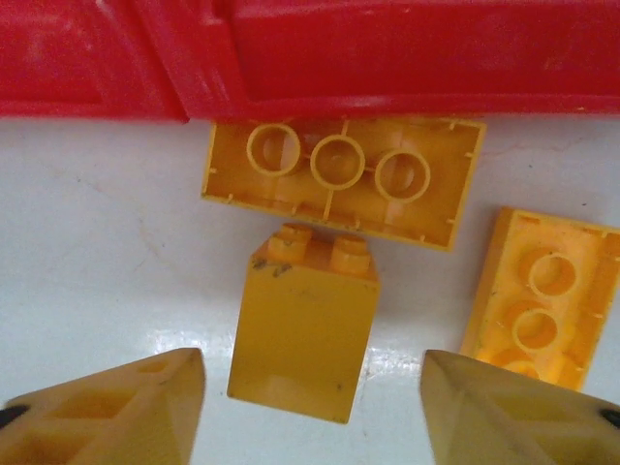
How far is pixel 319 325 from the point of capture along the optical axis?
9.0 cm

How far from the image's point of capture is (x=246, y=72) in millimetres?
74

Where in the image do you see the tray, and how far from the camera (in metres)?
(387, 58), 0.072 metres

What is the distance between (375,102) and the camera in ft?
0.260

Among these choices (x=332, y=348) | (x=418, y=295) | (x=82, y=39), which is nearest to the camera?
(x=82, y=39)

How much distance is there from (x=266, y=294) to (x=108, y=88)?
5.6cm

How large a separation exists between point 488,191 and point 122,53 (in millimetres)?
98

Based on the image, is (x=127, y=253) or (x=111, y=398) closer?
(x=111, y=398)

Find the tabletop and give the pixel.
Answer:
[97,242]

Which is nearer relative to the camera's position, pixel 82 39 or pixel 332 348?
pixel 82 39

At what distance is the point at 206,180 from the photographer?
9.4 cm

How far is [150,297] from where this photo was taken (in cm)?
12.8

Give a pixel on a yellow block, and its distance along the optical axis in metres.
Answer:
(302, 320), 0.090 metres

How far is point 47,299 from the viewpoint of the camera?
0.132 m

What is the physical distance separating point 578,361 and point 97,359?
154 mm

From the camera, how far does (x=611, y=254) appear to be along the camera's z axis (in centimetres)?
10.0

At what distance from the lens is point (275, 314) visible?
3.56 inches

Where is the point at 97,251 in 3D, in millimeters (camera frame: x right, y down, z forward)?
(-71, 6, 126)

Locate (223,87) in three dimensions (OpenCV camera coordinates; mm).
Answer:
(-17, -29, 76)

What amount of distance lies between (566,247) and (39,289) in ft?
0.550
